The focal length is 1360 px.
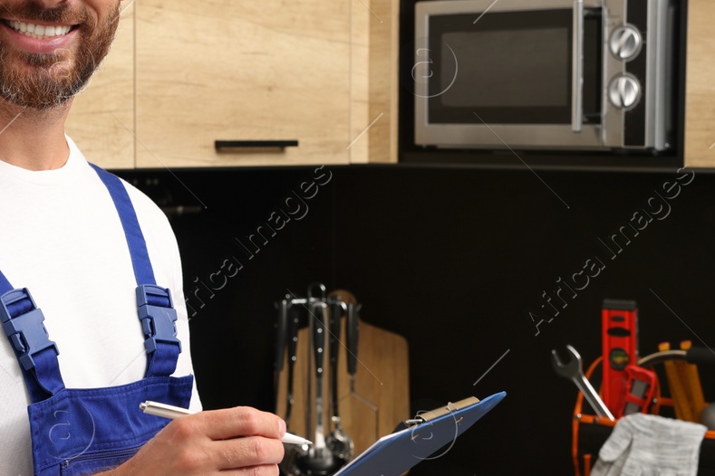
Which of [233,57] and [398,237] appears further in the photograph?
[398,237]

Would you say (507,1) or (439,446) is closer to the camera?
(439,446)

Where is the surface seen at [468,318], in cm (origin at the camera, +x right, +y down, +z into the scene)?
(21, 15, 260)

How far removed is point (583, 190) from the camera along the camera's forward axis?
2.45m

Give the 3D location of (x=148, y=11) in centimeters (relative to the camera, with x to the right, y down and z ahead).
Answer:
(-30, -33, 195)

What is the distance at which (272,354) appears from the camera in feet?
8.65

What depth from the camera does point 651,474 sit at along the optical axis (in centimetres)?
200

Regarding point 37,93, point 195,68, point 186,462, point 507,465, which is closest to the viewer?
point 186,462

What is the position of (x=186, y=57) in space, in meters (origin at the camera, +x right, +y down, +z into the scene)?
(-0.25, -0.27, 2.00)

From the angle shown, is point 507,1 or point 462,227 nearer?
point 507,1

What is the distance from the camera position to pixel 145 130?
6.41ft

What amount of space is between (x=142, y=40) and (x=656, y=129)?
0.78 metres

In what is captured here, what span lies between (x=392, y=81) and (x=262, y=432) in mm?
1452

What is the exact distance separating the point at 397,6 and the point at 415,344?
0.70m

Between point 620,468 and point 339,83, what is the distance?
0.76m

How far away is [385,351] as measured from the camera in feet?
8.72

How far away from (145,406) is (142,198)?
384mm

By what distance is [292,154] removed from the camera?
2181 millimetres

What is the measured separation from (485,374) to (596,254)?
31cm

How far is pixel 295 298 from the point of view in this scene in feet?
8.60

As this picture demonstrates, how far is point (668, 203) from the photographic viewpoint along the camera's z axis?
7.78 feet

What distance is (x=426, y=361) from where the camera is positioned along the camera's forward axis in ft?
8.72

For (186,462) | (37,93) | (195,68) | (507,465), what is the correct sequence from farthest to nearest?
(507,465)
(195,68)
(37,93)
(186,462)
